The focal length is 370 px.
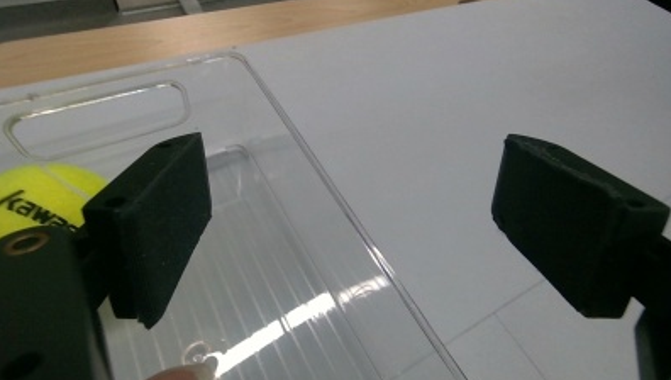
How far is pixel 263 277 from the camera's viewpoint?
0.207 m

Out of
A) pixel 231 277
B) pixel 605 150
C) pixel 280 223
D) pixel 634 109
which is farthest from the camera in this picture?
pixel 634 109

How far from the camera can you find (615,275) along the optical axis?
2.90 inches

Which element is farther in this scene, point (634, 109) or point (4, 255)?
point (634, 109)

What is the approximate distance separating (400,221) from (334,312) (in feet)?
0.252

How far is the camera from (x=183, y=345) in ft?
0.586

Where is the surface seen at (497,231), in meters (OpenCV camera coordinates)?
(0.109, 0.028, 0.250)

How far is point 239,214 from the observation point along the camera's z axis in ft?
0.760

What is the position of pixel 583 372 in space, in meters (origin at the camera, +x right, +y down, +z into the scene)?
(0.135, 0.099, 0.202)

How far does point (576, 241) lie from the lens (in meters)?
0.078

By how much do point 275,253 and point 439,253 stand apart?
0.336 ft

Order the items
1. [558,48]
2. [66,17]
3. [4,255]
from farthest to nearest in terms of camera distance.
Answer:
[66,17] > [558,48] > [4,255]

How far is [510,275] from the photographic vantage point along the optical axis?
0.231 metres

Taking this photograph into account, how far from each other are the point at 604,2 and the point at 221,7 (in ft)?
5.048

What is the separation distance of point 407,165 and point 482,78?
154mm

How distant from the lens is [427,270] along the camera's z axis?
22.4 centimetres

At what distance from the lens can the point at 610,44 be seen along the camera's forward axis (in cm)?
44.7

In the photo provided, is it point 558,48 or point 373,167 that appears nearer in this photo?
point 373,167

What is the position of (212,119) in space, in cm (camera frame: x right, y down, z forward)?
(-9.4, -5.4, 27.8)

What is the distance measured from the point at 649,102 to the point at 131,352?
1.634ft

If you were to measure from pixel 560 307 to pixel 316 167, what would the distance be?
176mm

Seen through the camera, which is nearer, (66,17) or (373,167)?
(373,167)

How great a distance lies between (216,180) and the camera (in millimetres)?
245
